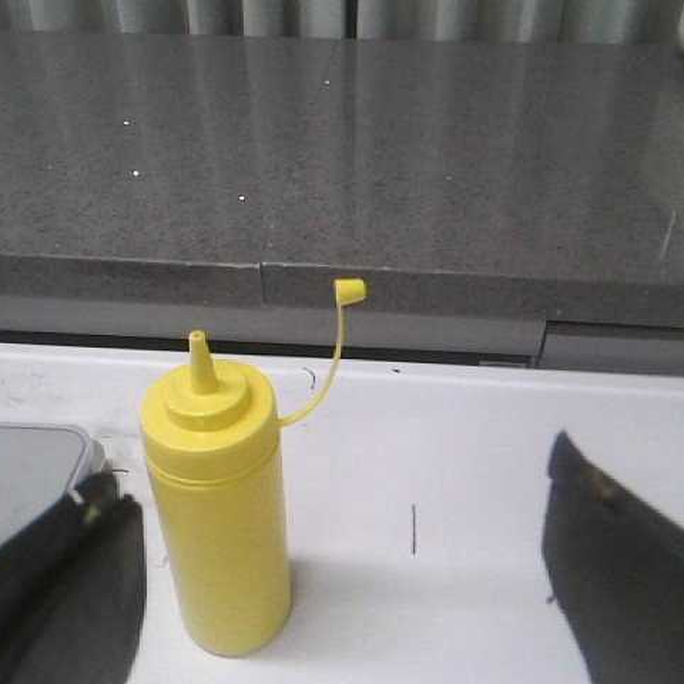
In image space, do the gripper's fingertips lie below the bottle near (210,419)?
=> Yep.
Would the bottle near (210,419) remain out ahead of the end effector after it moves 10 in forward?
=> Nope.
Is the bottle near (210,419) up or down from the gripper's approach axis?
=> For pointing at the bottle near (210,419), the required vertical shift in the gripper's own frame is down.
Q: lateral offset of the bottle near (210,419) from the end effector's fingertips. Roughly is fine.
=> Laterally, the bottle near (210,419) lies away from the gripper tips by 0.05 m to the left.
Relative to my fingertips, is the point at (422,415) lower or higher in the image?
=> The point at (422,415) is higher in the image.
